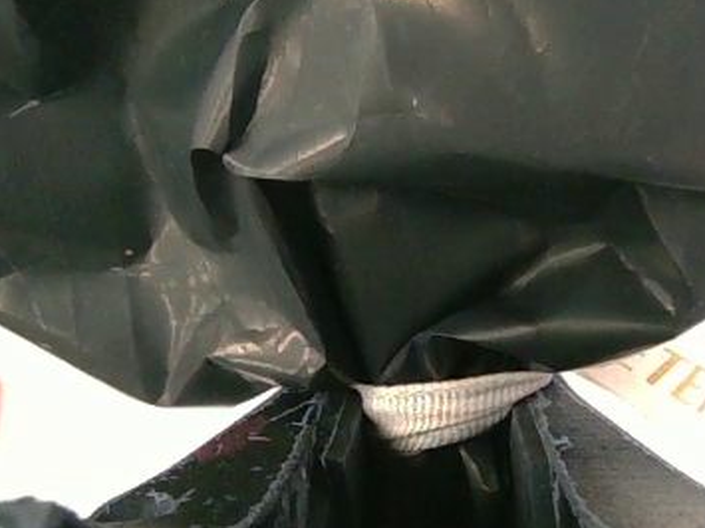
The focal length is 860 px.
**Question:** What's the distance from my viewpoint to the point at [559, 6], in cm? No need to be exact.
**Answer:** Around 7 cm.

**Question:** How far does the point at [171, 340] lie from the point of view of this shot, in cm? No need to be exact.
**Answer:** 10 cm, roughly.

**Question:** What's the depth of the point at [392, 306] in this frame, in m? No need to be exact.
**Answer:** Around 0.09 m.

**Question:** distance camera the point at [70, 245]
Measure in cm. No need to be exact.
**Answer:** Looks like 10 cm.

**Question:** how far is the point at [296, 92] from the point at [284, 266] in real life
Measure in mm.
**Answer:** I get 19 mm.

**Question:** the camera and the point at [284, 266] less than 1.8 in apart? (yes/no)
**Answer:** no

